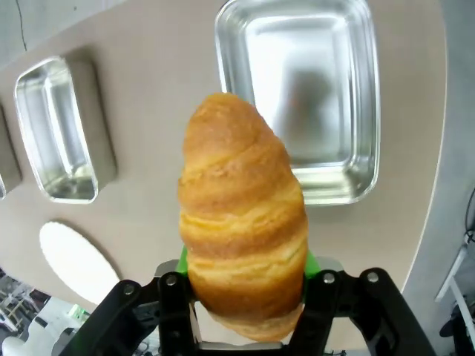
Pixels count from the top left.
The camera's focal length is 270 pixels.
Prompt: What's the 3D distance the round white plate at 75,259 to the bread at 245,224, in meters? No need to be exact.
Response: I'd say 0.52 m.

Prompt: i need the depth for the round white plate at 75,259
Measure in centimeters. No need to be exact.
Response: 47 cm or so.

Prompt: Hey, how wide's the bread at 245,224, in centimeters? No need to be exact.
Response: Just about 5 cm.

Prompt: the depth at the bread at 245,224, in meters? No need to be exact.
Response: It's 0.09 m away.

